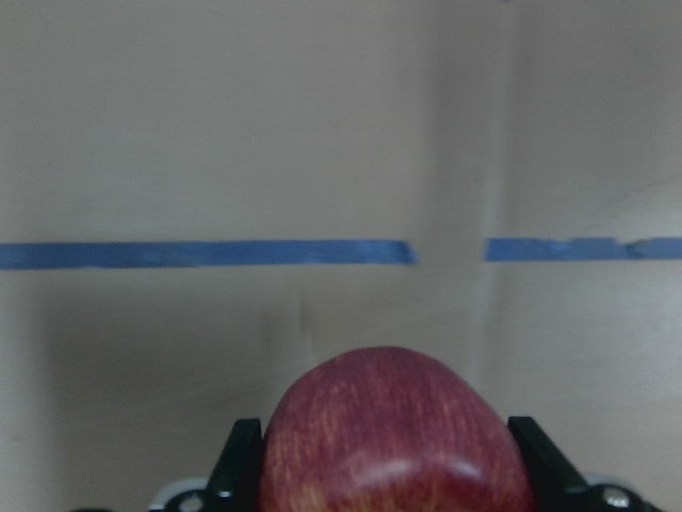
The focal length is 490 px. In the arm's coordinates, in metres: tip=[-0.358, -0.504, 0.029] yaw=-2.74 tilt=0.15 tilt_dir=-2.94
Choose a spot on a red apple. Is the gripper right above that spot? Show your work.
Red apple: pixel (379, 431)
Where the gripper would land: (382, 435)
Error right in the image ≈ -0.004 m
Error up in the image ≈ 0.010 m
Image right, in the arm's axes = (cos(yaw), sin(yaw)) = (cos(-2.74), sin(-2.74)) = (-0.920, -0.391)
Image up, in the arm's axes = (-sin(yaw), cos(yaw)) = (0.391, -0.920)
Move = error right * image right + error up * image up = -0.004 * (-0.920, -0.391) + 0.010 * (0.391, -0.920) = (0.008, -0.008) m
New position = tip + move = (-0.358, -0.504) + (0.008, -0.008) = (-0.350, -0.512) m
Distance to move = sqrt(0.008^2 + (-0.008)^2) = 0.011 m
Lined up (within 0.02 m)? 0.011 < 0.02, so yes
